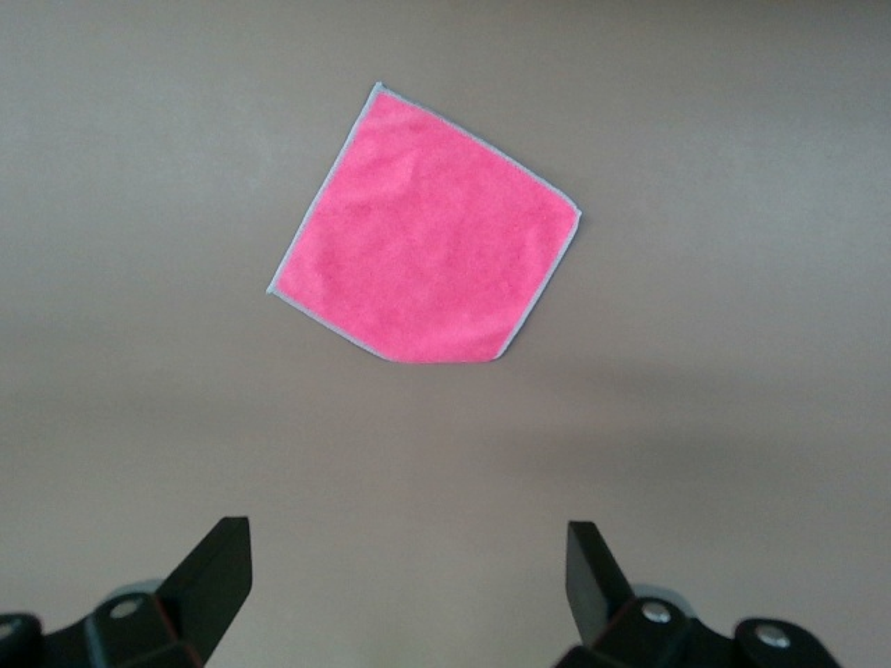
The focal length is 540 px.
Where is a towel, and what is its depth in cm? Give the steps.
Position in the image: (428, 247)
Endpoints: (322, 188), (533, 305)
Span in pixels = √((533 − 322)² + (305 − 188)²) = 241 px
Physical span ≈ 24.2 cm
Depth = focal length × physical span / span in pixels = 540 × 24.2 / 241 = 54.2 cm
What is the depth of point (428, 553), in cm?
60.3
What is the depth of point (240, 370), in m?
0.57
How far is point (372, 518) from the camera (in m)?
0.60
